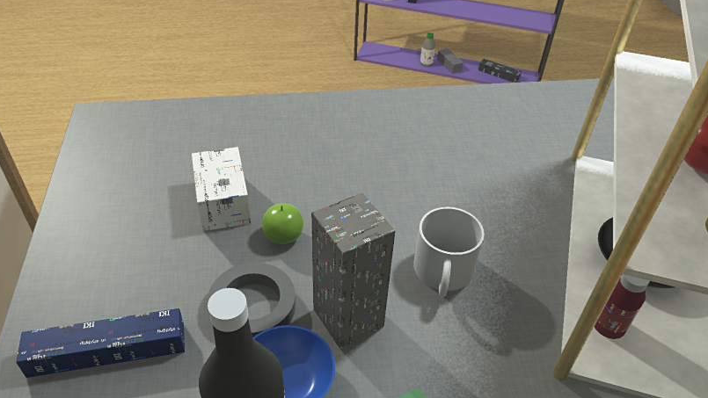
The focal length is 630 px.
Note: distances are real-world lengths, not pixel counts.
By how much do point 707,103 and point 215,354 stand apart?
17.45 inches

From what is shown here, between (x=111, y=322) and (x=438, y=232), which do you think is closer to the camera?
(x=111, y=322)

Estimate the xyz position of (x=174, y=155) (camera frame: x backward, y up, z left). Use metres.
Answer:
(-1.063, 0.074, 0.306)

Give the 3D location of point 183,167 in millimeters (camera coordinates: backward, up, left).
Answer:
(-1043, 53, 286)

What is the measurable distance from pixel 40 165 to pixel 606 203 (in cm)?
203.1

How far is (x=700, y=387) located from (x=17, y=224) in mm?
1276

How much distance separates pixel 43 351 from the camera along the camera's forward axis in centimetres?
74.6

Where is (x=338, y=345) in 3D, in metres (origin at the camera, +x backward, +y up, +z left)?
(-0.807, -0.189, 0.020)

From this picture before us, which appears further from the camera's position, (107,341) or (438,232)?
(438,232)

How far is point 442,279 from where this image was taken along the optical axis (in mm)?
817

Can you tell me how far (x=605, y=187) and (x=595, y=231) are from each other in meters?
0.11

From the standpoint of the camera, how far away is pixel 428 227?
900 millimetres

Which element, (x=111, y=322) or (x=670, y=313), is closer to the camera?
(x=111, y=322)

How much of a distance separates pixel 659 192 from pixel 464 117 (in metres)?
0.63

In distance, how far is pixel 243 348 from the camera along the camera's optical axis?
1.680 ft

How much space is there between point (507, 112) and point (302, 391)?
67.8 cm

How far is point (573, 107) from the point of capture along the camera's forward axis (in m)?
1.20

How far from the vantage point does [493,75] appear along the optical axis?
2.79 m

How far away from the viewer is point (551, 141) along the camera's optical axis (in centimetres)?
112.3

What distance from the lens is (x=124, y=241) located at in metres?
0.92

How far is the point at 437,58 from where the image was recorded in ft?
9.40
